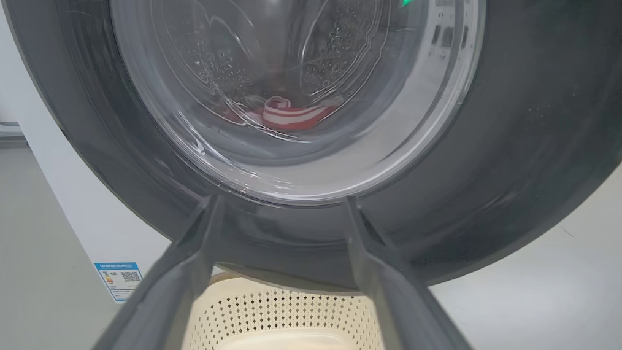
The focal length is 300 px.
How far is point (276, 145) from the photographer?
1.242 feet

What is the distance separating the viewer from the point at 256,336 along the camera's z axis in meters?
0.482

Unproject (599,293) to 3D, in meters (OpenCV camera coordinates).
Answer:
(0.598, 0.246, 0.634)

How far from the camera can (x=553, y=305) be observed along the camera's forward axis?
23.69 inches

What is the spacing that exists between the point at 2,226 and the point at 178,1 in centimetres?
76.8

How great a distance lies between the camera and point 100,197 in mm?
360

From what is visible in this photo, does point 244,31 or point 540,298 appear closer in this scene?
point 244,31

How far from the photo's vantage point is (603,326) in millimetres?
569

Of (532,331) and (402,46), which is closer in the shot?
(402,46)

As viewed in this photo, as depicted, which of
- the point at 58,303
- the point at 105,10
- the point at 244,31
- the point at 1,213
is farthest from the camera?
the point at 1,213

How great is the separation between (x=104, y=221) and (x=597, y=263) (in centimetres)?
100.3

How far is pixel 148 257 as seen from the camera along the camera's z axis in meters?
0.427

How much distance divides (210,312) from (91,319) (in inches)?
9.91

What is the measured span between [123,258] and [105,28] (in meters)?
0.323

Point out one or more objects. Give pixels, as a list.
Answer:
- clothes (293, 114)

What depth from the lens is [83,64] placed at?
0.255m

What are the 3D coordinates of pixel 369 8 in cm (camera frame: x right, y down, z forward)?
(6.2, -17.6, 32.1)

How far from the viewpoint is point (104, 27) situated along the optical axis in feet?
0.864
